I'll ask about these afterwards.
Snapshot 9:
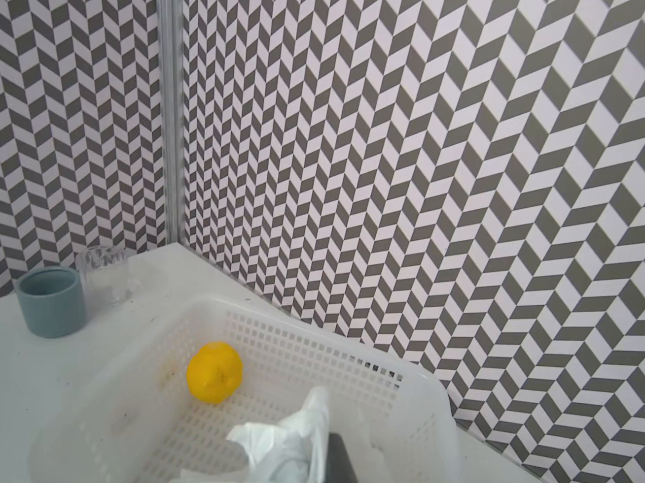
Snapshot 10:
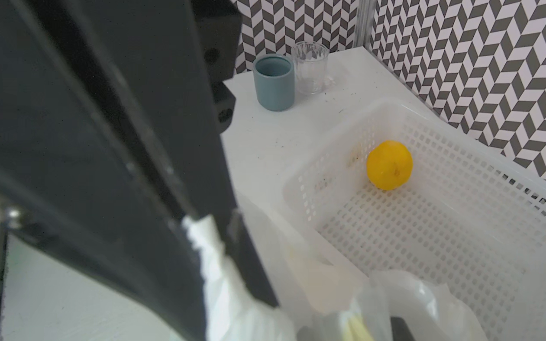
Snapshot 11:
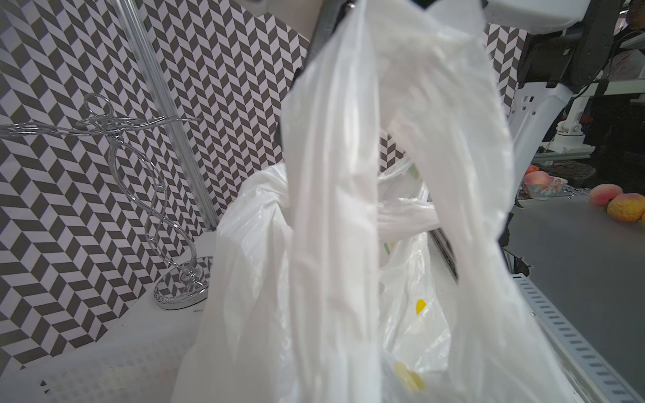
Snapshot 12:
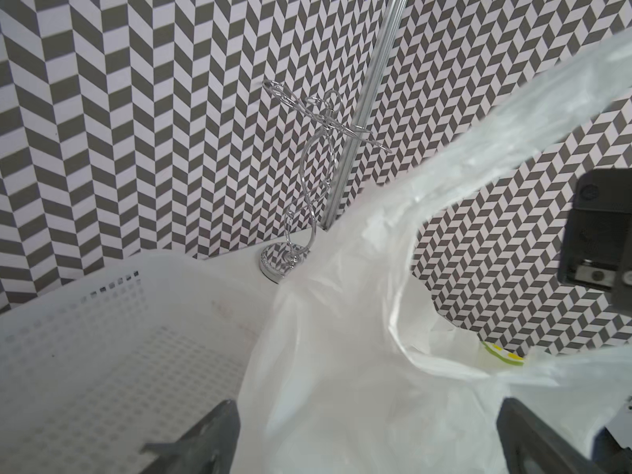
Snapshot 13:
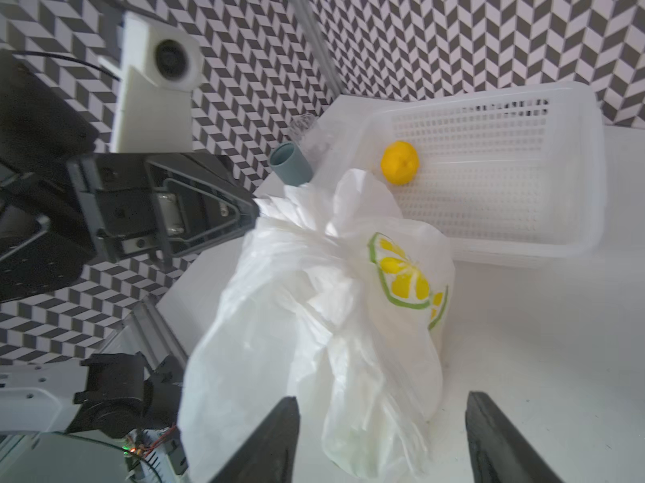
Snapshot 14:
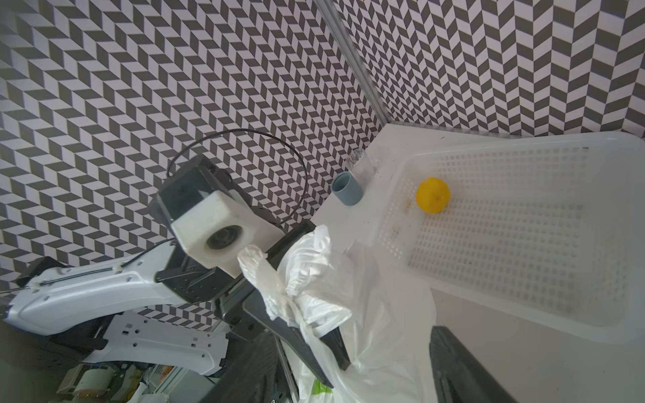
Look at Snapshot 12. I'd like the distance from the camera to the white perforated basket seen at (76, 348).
361 mm, roughly.

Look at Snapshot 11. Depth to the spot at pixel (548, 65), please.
About 285 mm.

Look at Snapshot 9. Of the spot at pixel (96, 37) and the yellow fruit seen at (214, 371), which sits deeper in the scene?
The spot at pixel (96, 37), by depth.

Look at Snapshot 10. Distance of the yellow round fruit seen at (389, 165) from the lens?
It's 421 mm away.

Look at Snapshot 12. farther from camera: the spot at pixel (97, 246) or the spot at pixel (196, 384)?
The spot at pixel (97, 246) is deeper.

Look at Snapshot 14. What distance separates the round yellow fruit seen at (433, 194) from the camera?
The depth is 480 mm.

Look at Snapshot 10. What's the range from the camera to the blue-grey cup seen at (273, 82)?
It's about 550 mm away.

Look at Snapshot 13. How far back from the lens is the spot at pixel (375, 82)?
The depth is 700 mm.

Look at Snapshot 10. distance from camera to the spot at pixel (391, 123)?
The camera is 441 mm from the spot at pixel (391, 123).

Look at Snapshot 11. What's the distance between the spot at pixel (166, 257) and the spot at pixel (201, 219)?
Close to 200 mm.

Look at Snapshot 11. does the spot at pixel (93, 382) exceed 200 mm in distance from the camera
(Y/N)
Y

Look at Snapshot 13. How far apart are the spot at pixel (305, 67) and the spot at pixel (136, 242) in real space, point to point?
About 714 mm apart.

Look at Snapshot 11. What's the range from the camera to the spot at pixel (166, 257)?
Maybe 564 mm.

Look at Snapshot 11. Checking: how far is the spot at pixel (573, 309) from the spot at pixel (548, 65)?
I'd say 347 mm.

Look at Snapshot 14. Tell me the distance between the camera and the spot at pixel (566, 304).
I'd estimate 322 mm.

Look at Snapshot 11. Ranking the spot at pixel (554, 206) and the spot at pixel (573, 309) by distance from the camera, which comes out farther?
The spot at pixel (554, 206) lies farther out.

